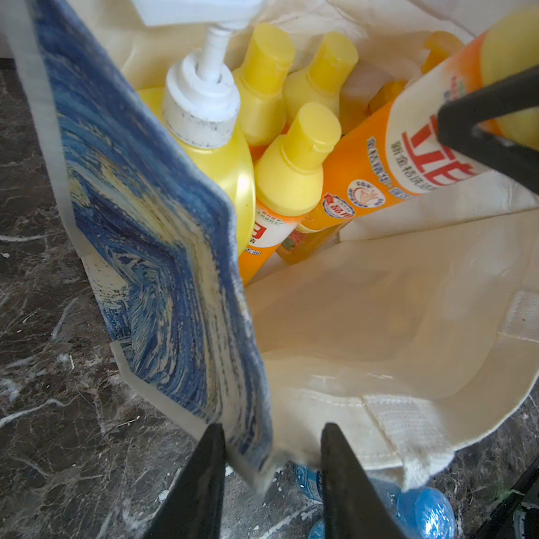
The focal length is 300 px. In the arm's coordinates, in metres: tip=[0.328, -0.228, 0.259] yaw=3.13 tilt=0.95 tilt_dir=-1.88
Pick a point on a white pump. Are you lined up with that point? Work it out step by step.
White pump: at (201, 94)
Going straight down, the gripper lands at: (271, 439)
Gap right in the image ≈ -0.035 m
Gap up in the image ≈ 0.123 m
Image right, in the arm's axes = (cos(yaw), sin(yaw)) = (cos(3.13), sin(3.13)) = (-1.000, 0.012)
Image up, in the arm's axes = (-sin(yaw), cos(yaw)) = (-0.012, -1.000)
Move = gap right × image right + gap up × image up = -0.035 × (-1.000, 0.012) + 0.123 × (-0.012, -1.000) = (0.034, -0.123) m
New position = tip + move = (0.328, -0.228) + (0.034, -0.123) = (0.362, -0.351) m
Distance to move = √(0.034² + (-0.123)²) = 0.128 m
Lined up (within 0.02 m)? 0.128 ≥ 0.02, so no
